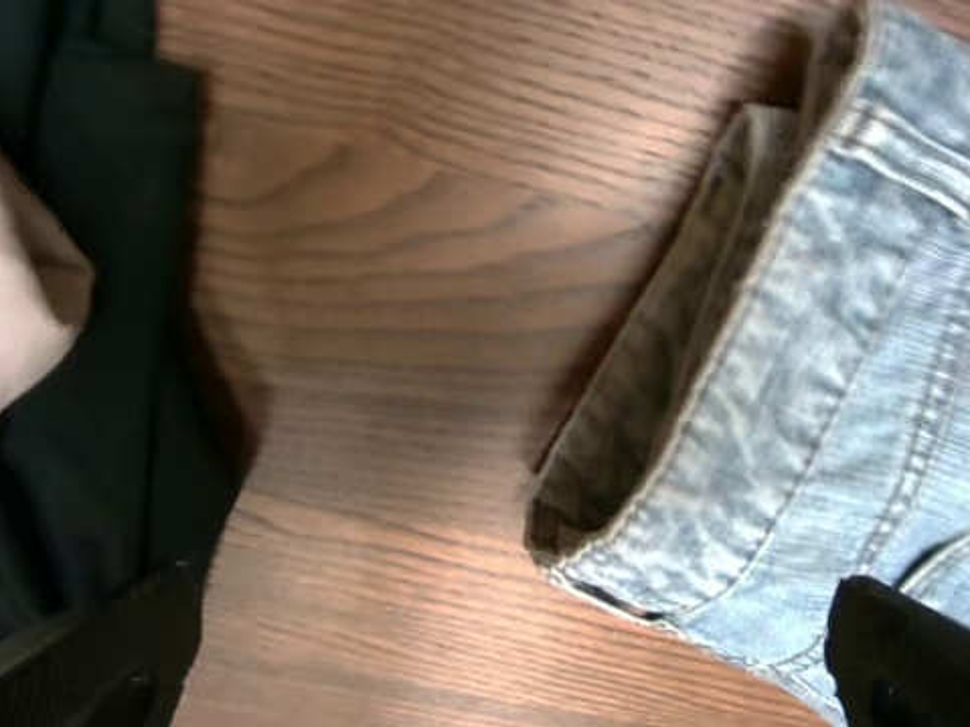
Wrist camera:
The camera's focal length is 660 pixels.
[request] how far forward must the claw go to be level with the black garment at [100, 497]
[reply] 3.5in
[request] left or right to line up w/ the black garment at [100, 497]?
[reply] Left
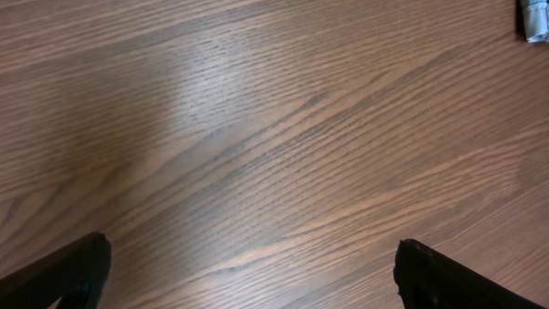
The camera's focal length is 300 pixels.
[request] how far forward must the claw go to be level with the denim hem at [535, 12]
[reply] 11.2in
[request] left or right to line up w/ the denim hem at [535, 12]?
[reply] Right
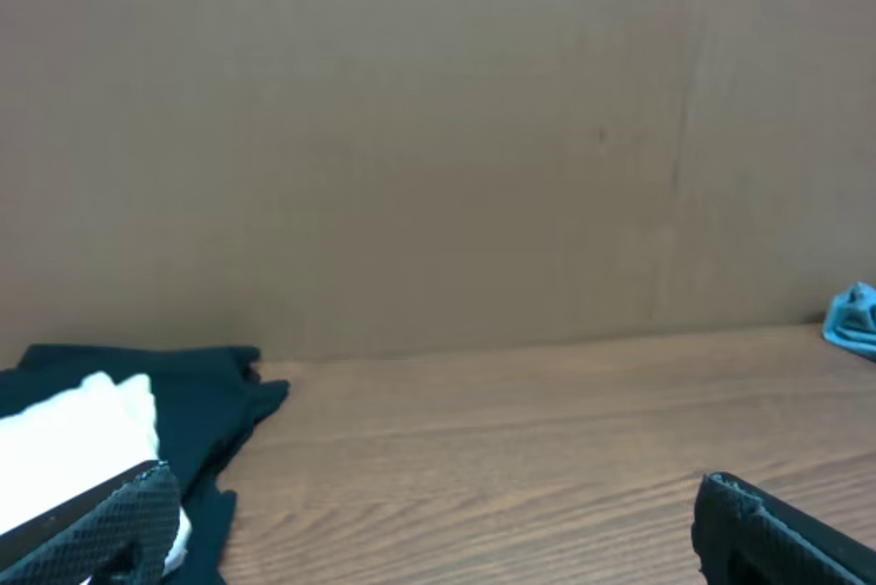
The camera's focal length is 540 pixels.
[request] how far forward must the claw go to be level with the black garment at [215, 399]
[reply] 12.8in
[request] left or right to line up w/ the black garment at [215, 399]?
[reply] Left
